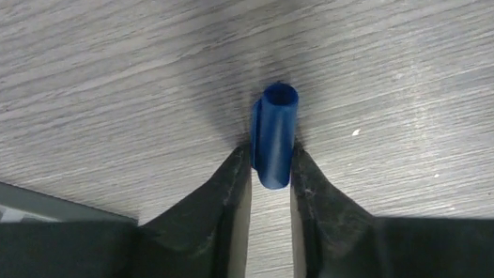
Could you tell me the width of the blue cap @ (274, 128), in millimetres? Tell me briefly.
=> My estimate is 15 mm.
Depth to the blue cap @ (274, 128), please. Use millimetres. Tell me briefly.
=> Close to 126 mm.
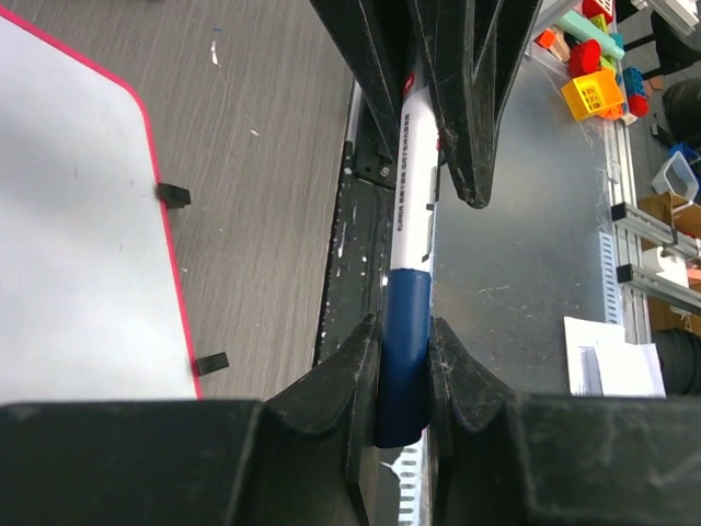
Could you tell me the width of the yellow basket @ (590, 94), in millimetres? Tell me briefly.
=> My estimate is 69 mm.
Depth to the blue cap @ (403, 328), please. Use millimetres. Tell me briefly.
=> Close to 113 mm.
